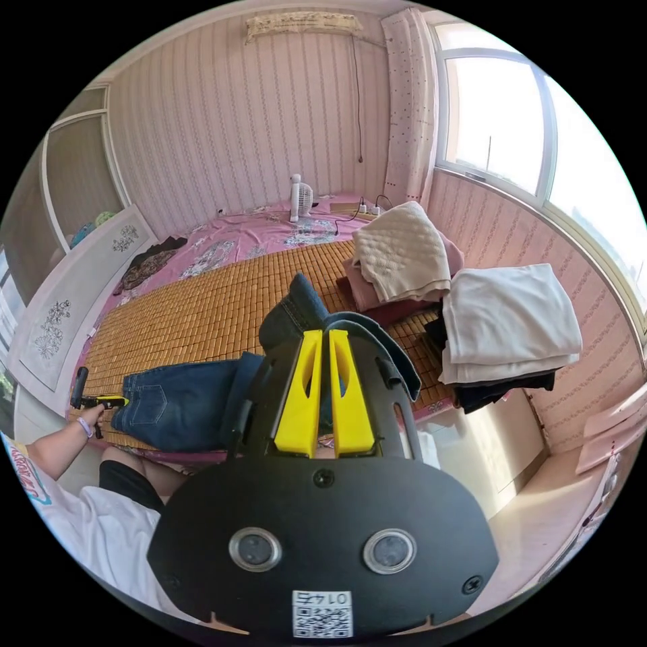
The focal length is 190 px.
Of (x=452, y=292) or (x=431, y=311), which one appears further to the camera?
(x=431, y=311)

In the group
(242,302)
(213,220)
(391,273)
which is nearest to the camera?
(391,273)

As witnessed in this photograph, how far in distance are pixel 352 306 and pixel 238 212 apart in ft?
4.990

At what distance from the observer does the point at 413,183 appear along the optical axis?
1.055 metres

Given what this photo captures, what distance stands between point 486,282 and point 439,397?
0.259 meters

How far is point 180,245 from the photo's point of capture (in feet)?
3.545

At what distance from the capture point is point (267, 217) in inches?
45.80

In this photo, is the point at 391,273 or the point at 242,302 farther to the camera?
the point at 242,302

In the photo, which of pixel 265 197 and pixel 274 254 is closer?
pixel 274 254

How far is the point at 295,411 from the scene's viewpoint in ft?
0.226

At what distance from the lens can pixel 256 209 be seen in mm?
1357

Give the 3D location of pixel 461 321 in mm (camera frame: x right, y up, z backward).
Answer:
(229, 14, -270)

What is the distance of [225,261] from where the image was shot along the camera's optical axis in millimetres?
808

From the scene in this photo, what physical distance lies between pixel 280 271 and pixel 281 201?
1186mm

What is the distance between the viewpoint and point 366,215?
99.0 centimetres

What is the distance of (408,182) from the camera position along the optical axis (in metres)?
1.137

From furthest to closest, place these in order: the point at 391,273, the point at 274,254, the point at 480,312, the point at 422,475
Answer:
the point at 274,254 → the point at 391,273 → the point at 480,312 → the point at 422,475

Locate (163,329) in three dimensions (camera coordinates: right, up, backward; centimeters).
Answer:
(-60.5, 0.1, -54.9)

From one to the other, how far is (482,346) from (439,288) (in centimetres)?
14.9

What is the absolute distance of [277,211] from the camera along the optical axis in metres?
1.222

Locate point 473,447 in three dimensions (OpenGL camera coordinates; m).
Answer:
(0.715, -0.566, -0.638)

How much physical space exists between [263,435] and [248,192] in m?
1.895

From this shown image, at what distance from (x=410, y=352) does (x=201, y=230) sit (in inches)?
67.68
